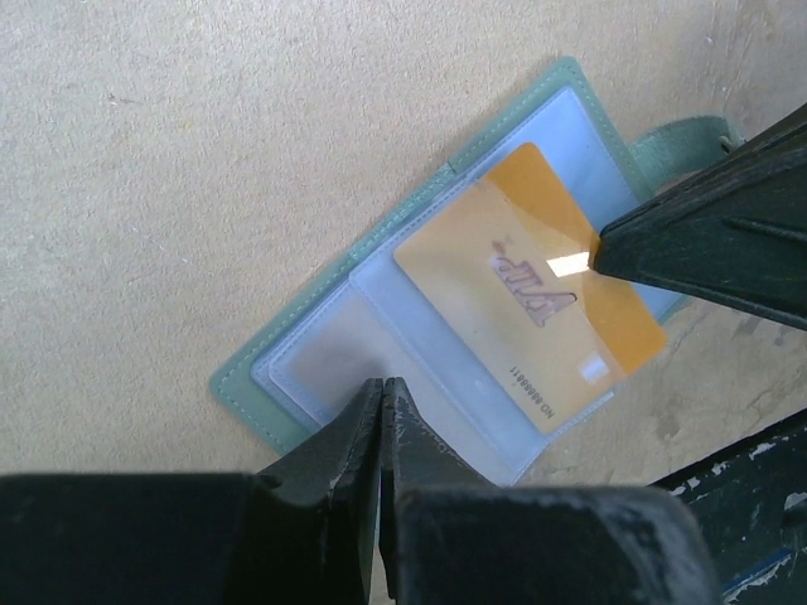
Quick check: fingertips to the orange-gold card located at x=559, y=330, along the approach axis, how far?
23 millimeters.
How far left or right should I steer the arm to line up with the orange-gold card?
58 millimeters right.
